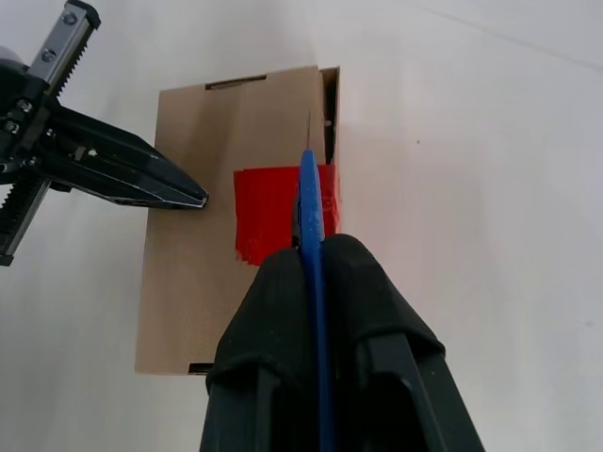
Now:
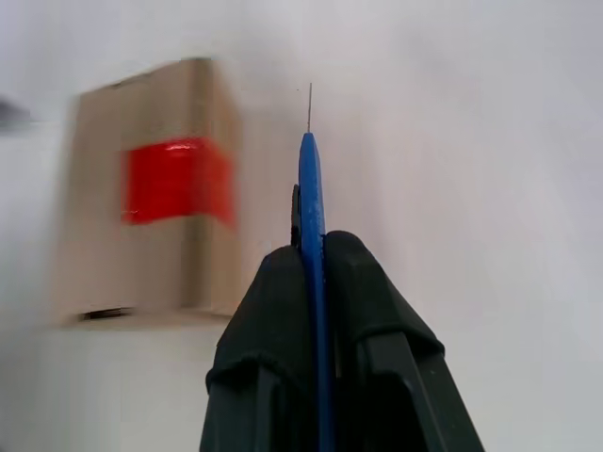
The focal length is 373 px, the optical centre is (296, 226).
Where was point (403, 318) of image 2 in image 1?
on the gripper
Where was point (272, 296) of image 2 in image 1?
on the gripper
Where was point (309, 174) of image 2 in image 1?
on the gripper
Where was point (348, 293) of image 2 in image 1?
on the gripper
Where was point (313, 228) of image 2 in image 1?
on the gripper
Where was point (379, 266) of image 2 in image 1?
on the gripper
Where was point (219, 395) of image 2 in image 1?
on the gripper
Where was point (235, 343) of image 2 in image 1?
on the gripper
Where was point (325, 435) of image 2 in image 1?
on the gripper
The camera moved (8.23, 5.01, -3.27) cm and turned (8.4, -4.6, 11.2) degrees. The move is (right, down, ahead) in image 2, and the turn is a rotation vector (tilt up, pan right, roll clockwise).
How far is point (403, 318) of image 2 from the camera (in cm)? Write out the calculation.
Match in image 1: it moves with the camera, so can't triangulate
Depth ≈ 6.1 cm
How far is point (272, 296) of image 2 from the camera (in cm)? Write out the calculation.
Match in image 1: it moves with the camera, so can't triangulate
Depth ≈ 6.6 cm
